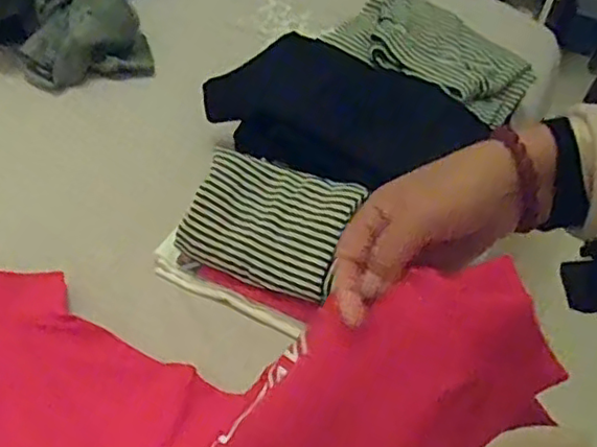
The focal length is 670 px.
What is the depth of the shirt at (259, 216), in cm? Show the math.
Edges: (191, 199), (334, 256)
Physical span ≈ 16.6 cm
Apparent span = √((334 − 191)² + (256 − 199)²) = 154 px
Depth = focal length × physical span ÷ apparent span = 670 × 16.6 ÷ 154 = 72.2 cm
